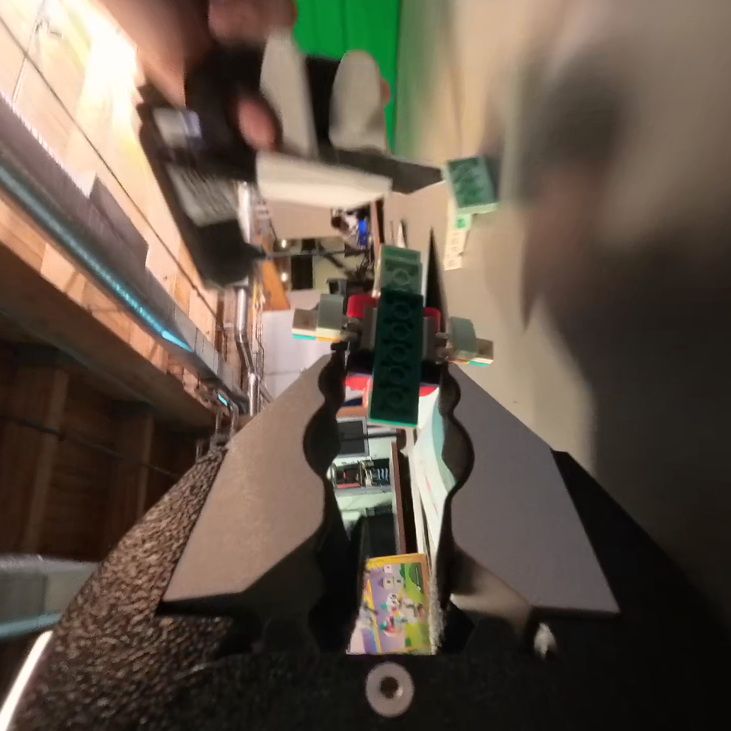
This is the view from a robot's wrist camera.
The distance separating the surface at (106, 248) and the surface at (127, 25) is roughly 135 in.
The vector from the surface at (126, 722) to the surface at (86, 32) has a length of 251 in.
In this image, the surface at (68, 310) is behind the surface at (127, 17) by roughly 114 in.
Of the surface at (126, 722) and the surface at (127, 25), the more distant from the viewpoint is the surface at (127, 25).
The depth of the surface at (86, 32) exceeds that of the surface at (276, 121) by 177 in.
